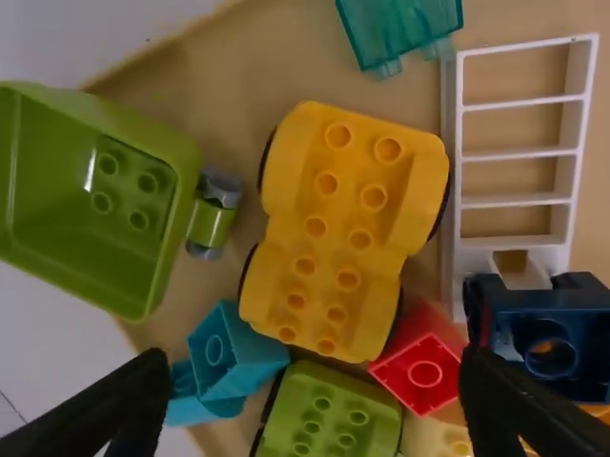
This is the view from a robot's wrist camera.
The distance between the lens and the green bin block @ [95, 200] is 14 cm.
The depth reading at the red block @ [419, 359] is 14 cm.
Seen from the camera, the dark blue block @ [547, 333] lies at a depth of 10 cm.
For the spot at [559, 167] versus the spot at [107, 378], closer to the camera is the spot at [107, 378].
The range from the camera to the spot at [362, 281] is 13 cm.
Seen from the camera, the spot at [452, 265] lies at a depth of 14 cm.
